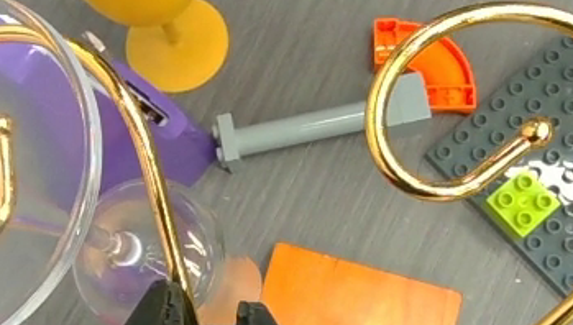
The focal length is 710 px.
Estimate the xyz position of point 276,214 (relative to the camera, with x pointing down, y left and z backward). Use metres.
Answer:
(0.035, 0.008, -0.479)

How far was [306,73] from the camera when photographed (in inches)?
19.89

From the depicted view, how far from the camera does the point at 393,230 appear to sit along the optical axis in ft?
1.55

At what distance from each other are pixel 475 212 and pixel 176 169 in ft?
0.64

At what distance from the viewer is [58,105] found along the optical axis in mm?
132

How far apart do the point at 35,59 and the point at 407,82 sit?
35.5 cm

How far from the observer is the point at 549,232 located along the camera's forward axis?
45.5cm

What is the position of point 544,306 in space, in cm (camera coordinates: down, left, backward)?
(9.1, -16.1, -45.3)

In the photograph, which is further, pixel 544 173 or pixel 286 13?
pixel 286 13

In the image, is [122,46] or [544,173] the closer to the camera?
[544,173]

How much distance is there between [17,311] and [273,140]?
13.87 inches

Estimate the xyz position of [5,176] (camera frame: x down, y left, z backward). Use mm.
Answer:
(3, 52, -128)

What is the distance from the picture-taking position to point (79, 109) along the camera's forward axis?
0.13 m

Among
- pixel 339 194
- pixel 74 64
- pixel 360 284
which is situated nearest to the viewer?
pixel 74 64

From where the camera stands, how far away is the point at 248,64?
510 millimetres

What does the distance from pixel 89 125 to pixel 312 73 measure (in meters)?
0.38

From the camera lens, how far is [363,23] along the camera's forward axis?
20.18 inches

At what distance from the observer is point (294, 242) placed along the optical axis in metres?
0.47

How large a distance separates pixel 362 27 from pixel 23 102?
15.80 inches

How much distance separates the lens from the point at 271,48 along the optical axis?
51.2cm

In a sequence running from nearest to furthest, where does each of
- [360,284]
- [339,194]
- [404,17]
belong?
1. [360,284]
2. [339,194]
3. [404,17]

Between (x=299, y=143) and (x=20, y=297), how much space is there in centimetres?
37.4
